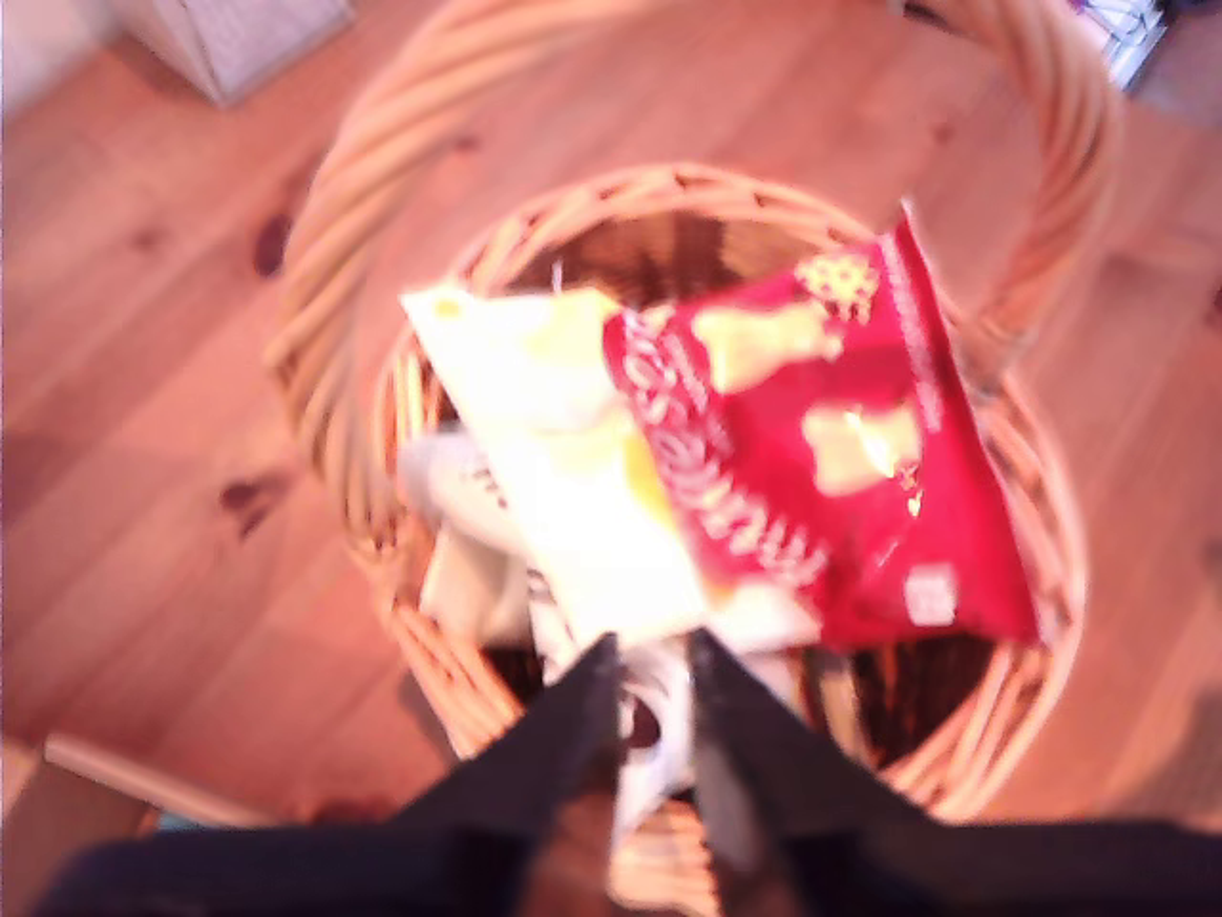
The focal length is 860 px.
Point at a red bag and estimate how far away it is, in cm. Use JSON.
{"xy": [799, 402], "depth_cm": 22.6}
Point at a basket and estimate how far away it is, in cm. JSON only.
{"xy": [659, 230], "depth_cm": 29.8}
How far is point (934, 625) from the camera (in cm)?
20.8
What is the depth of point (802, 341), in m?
0.23
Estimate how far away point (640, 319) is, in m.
0.23
